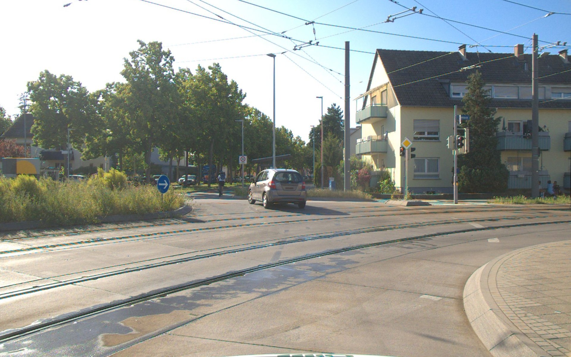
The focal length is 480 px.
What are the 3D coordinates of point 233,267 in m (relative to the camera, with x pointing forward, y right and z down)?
(7.74, -0.91, 1.41)

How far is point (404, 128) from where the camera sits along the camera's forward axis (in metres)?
36.5

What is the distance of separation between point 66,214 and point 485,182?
26917mm

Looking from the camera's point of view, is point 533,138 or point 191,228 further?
point 533,138

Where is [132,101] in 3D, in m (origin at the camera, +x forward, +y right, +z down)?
(41.99, -13.79, -6.16)

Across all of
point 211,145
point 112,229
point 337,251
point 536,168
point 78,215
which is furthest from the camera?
point 211,145

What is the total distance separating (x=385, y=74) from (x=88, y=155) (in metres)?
40.3

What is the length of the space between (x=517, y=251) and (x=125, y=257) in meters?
6.97

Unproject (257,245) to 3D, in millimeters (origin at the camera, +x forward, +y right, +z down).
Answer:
(9913, -682, 1379)

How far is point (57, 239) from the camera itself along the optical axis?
10.5 m

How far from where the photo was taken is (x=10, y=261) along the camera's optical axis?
7916 mm

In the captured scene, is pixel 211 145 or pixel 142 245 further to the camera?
pixel 211 145

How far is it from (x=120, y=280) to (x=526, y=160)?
3755 centimetres

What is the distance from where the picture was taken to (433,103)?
36429 millimetres

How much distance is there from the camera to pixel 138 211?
48.1ft

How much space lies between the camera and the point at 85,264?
25.9ft

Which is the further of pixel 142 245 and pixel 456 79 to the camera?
pixel 456 79

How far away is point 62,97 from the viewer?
47445 mm

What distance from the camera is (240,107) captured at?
63.0m

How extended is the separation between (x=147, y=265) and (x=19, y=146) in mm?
73996

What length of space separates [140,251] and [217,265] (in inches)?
82.0

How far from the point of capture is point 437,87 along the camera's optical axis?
38190 millimetres

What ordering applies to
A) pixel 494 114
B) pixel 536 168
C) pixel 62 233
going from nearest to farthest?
1. pixel 62 233
2. pixel 536 168
3. pixel 494 114
